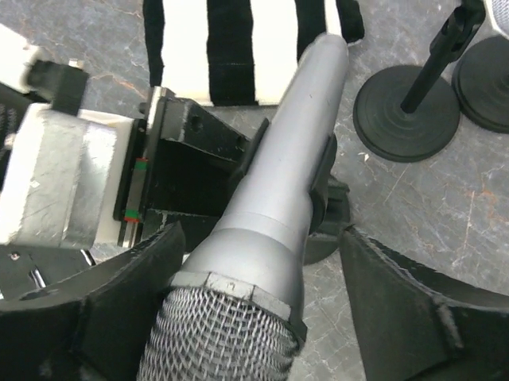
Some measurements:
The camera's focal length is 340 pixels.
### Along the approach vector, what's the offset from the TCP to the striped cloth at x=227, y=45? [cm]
30.3 centimetres

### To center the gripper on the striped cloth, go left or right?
left

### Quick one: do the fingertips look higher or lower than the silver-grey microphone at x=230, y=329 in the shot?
higher

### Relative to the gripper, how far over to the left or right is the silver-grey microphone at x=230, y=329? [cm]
left: 0.8 centimetres

